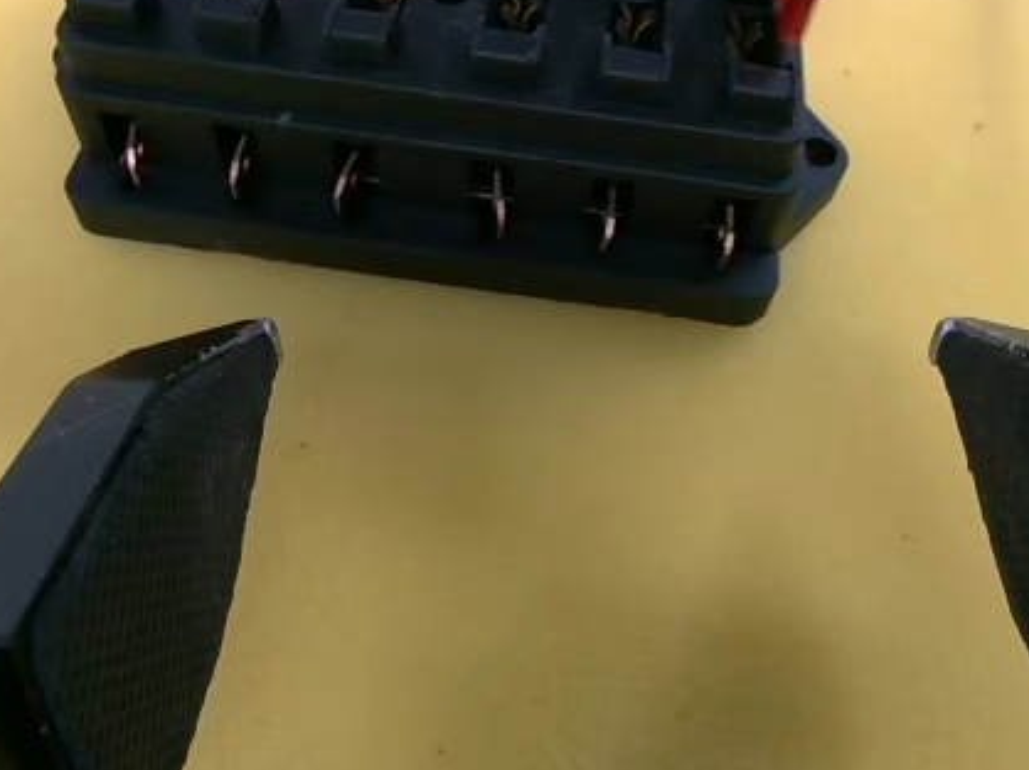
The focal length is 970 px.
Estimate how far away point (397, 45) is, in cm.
12.1
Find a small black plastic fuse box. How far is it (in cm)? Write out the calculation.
Location: (513, 99)
Edge pixels: (57, 31), (837, 142)
Span in pixels = √((837 − 57)² + (142 − 31)²) = 788 px
Actual span ≈ 10.5 cm
Depth = focal length × actual span ÷ span in pixels = 970 × 10.5 ÷ 788 = 12.9 cm
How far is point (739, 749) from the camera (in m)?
0.103
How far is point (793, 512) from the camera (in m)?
0.117
